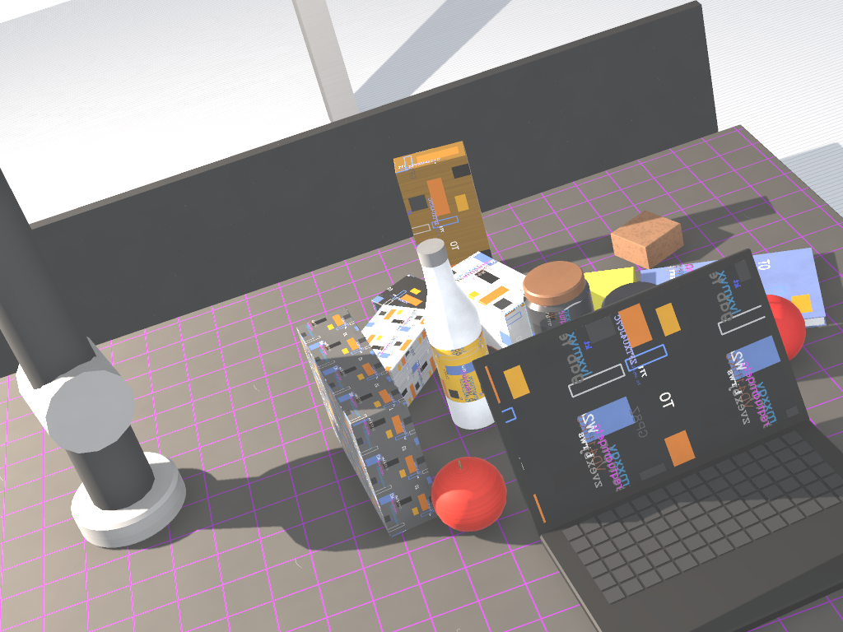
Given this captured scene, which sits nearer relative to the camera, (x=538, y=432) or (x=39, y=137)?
(x=538, y=432)

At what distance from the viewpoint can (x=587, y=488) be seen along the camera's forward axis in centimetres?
135.4

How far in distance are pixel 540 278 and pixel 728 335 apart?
236 millimetres

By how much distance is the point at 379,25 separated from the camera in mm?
4645

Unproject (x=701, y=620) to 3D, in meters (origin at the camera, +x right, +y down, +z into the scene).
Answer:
(0.252, 0.274, 1.213)

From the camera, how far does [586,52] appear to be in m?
1.950

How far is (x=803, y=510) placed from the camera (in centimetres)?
128.9

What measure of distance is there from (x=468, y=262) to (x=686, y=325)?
1.266 ft

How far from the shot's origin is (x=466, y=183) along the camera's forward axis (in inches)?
66.18

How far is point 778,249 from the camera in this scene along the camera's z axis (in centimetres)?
166.3

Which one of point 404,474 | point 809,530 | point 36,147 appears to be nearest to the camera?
point 809,530

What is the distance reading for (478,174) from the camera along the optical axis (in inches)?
79.19

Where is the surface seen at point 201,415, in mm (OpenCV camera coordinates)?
(-273, 124, 1674)

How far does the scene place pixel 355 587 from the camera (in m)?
1.369

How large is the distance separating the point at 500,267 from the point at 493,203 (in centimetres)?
40.8

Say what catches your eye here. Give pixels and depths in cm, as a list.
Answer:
- box [443,200]: 169.1 cm

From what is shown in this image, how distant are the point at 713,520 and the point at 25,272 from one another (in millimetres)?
718

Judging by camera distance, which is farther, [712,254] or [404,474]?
[712,254]
